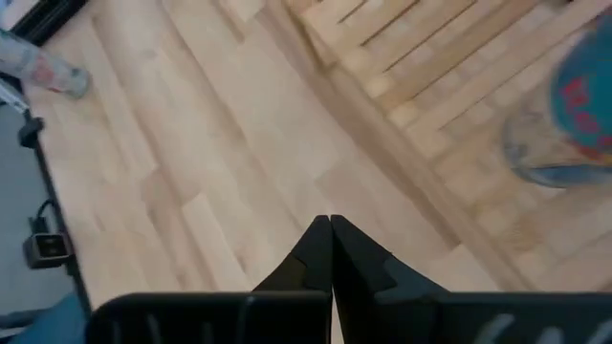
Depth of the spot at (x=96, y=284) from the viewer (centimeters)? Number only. 45.2
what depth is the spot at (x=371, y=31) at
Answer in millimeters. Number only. 210
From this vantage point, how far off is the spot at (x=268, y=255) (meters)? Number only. 0.376
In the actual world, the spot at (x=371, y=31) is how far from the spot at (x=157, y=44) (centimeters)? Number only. 43.6
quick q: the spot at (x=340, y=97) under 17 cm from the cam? No.
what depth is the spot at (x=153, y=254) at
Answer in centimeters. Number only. 43.0
